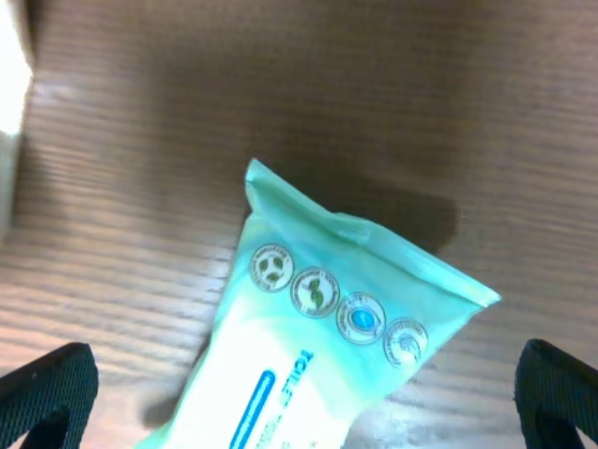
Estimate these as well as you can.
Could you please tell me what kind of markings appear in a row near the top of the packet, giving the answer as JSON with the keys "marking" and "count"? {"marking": "round icons", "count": 4}
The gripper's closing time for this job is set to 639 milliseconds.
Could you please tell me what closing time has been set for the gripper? 639 milliseconds
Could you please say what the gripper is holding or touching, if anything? The gripper does not appear to be holding or touching anything.
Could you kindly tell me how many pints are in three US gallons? 24 US pints
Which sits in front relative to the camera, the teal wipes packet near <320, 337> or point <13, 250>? The teal wipes packet near <320, 337>
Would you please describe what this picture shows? A light teal packet with round icons and blue printing lies on a brown wood-grain surface, with dark gripper tips at the lower corners and part of a white object at the left edge.
